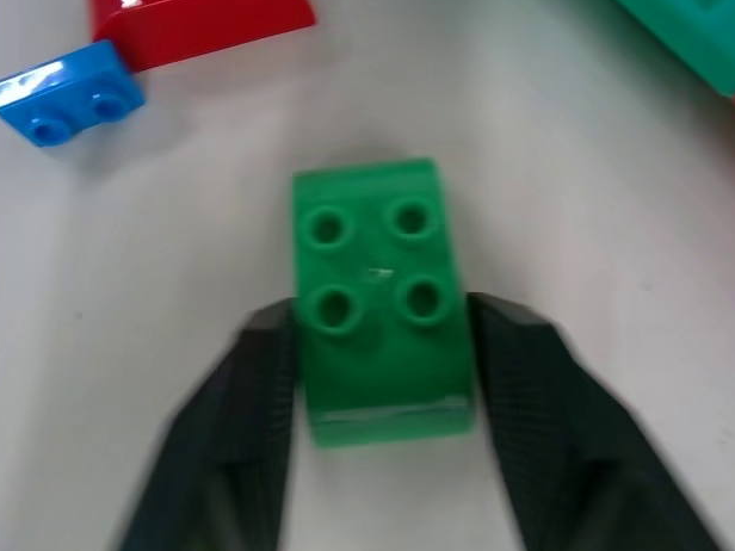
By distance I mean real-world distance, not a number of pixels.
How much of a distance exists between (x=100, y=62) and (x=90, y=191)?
0.032 m

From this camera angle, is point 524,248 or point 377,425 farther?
point 524,248

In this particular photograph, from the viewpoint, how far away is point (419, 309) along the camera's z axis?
0.285 feet

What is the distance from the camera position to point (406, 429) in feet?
0.279

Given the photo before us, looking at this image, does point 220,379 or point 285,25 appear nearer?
point 220,379

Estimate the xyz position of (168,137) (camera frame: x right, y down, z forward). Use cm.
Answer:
(-5.3, -3.7, 12.5)

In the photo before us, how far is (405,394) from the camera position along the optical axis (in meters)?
0.084

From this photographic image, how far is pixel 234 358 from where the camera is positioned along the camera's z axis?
7.1cm

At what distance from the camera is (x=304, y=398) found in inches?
3.34

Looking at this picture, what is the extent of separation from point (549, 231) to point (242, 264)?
0.073 m

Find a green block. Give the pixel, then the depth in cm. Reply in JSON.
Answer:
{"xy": [378, 296], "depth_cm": 8.6}

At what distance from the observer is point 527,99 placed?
0.398ft

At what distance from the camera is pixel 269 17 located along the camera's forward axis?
0.125 metres

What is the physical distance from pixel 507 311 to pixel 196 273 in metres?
0.073

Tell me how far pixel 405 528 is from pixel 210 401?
0.042 metres

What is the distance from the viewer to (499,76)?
0.123m

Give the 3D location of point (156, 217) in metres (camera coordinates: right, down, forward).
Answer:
(-0.053, -0.015, 0.119)
